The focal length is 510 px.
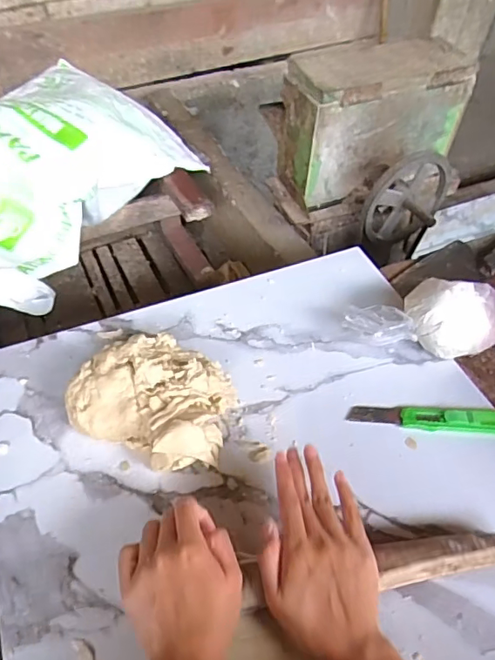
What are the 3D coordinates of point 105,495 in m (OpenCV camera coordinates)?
(-0.131, 0.153, 0.471)

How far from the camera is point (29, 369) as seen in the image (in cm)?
56.1

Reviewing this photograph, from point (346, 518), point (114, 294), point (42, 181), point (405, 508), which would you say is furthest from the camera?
point (114, 294)

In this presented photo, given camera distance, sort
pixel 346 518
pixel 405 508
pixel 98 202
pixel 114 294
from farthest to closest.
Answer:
pixel 114 294, pixel 98 202, pixel 405 508, pixel 346 518

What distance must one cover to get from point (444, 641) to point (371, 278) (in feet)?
1.32

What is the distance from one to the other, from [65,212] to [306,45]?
3.902 feet

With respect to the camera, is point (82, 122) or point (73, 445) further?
point (82, 122)

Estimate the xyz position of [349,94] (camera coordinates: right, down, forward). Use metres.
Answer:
(0.173, -0.401, 0.872)

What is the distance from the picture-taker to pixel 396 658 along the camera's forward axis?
0.35m

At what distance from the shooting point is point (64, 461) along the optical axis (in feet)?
1.62

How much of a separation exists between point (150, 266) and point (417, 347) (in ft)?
2.61

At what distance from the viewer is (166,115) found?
135.7 centimetres

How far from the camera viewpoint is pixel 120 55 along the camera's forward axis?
1.42 meters

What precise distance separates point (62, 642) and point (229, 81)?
154.6cm

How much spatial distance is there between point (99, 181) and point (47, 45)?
1.966ft

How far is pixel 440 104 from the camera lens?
3.243ft

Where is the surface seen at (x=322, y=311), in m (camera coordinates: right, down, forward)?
(0.090, -0.023, 0.620)

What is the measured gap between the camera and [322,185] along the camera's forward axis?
100.7cm

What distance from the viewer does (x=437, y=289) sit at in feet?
1.84

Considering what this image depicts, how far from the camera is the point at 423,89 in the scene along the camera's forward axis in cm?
92.7

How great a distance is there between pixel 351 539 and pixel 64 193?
31.00 inches

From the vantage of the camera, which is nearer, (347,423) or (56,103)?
(347,423)
